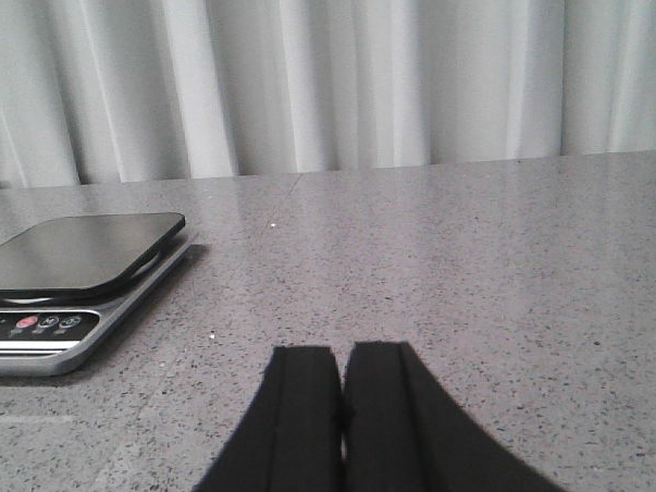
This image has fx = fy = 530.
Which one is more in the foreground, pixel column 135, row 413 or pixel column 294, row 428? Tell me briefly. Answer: Going with pixel column 294, row 428.
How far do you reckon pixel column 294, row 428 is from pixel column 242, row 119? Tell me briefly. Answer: 27.1 inches or so.
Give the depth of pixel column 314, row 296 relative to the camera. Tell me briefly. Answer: Estimated at 15.2 inches.
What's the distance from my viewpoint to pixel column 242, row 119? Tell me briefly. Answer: Somewhere near 28.7 inches.
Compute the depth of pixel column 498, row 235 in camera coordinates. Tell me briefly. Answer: Roughly 18.1 inches.
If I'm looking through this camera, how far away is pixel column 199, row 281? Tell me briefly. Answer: I'd say 16.7 inches.
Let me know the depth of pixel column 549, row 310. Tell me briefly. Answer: Around 13.4 inches.
